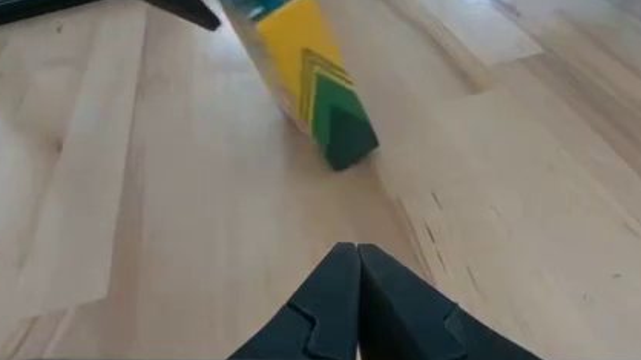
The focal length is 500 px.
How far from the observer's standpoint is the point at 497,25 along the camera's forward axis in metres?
0.352

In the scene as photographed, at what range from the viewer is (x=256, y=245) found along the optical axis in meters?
0.233

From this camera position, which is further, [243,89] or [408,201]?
[243,89]

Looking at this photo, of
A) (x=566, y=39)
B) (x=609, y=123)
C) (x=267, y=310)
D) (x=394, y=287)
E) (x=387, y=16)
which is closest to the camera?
(x=394, y=287)

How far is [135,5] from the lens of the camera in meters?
0.496

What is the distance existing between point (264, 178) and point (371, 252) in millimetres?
173

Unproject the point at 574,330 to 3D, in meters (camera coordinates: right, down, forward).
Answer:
(0.091, 0.054, 0.179)

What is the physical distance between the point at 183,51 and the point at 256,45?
0.198 meters

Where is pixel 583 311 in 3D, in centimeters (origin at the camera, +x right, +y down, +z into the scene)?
(9.7, 4.9, 18.4)

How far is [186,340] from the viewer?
0.660ft

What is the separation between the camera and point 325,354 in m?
0.060

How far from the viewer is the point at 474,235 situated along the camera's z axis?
0.218 m

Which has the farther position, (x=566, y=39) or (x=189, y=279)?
(x=566, y=39)

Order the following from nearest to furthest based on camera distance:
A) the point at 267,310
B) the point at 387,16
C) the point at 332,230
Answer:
the point at 267,310
the point at 332,230
the point at 387,16

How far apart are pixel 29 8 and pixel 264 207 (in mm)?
434

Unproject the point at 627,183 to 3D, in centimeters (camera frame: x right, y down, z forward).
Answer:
(14.0, 0.1, 22.6)

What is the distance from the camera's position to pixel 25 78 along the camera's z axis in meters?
0.412

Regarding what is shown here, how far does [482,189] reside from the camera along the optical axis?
23.7 cm

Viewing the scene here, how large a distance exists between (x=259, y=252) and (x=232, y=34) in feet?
0.794

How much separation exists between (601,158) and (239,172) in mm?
184

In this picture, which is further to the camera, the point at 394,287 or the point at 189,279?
the point at 189,279

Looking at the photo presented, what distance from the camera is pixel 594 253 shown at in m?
0.201

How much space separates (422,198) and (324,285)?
0.542ft
